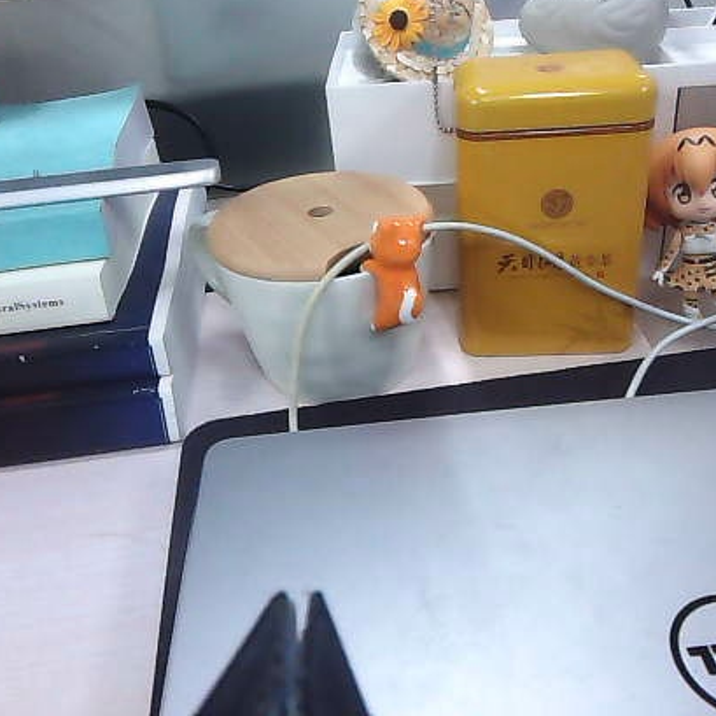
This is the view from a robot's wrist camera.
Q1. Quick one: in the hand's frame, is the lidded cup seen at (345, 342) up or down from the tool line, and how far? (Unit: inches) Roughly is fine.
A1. 5 in down

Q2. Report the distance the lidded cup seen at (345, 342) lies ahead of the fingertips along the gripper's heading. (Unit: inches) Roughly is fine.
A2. 9 in

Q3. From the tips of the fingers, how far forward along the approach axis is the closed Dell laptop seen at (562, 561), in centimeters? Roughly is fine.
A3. 11 cm

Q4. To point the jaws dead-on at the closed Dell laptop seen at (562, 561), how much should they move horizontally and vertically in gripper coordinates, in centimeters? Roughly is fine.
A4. 6 cm to the right / 12 cm down

